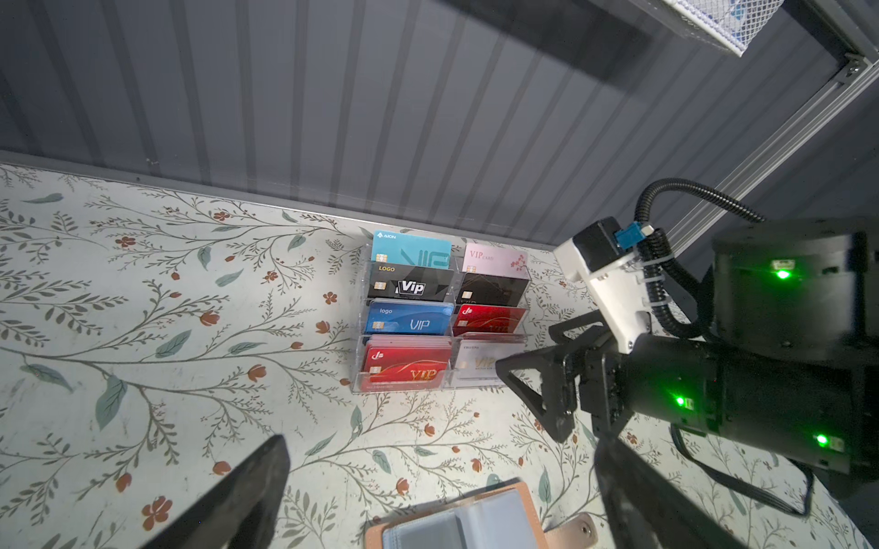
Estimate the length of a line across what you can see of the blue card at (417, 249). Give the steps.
True size ≈ 8.4 cm
Endpoints: (373, 245), (450, 253)
Size in pixels = √((450 - 373)² + (253 - 245)²) = 77 px
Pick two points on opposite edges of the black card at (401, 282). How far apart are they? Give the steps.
True size ≈ 8.3 cm
Endpoints: (370, 279), (448, 287)
Size in pixels = √((448 - 370)² + (287 - 279)²) = 78 px
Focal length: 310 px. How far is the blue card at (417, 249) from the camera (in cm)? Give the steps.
Distance = focal length × true size / size in pixels = 310 × 8.4 / 77 = 33.8 cm
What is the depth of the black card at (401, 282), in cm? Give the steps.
Distance = focal length × true size / size in pixels = 310 × 8.3 / 78 = 33.0 cm
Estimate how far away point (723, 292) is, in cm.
18.0
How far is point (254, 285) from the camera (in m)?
0.347
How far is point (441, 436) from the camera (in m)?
0.313
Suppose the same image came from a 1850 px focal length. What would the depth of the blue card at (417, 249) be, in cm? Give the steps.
Distance = focal length × true size / size in pixels = 1850 × 8.4 / 77 = 201.8 cm
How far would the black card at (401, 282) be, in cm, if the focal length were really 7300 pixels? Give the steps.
Distance = focal length × true size / size in pixels = 7300 × 8.3 / 78 = 776.8 cm
